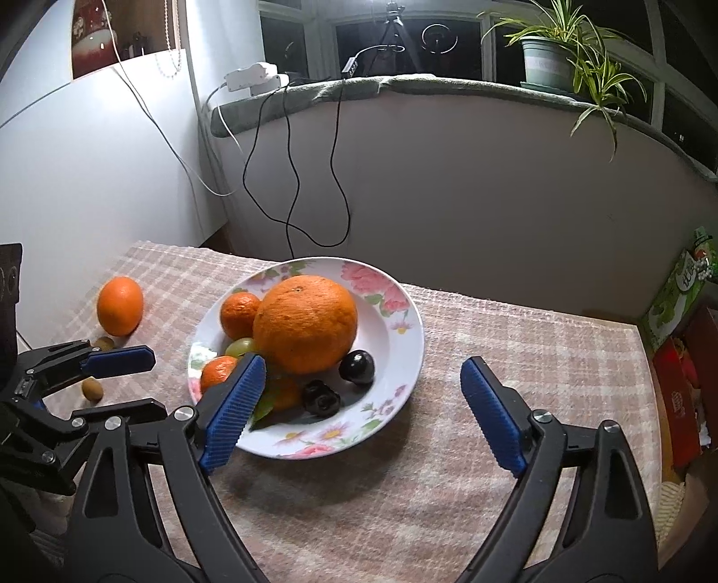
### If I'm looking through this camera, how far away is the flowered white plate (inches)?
7.9 inches

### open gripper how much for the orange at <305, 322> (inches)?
2.6 inches

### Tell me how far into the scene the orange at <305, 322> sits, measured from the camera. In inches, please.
6.3 inches

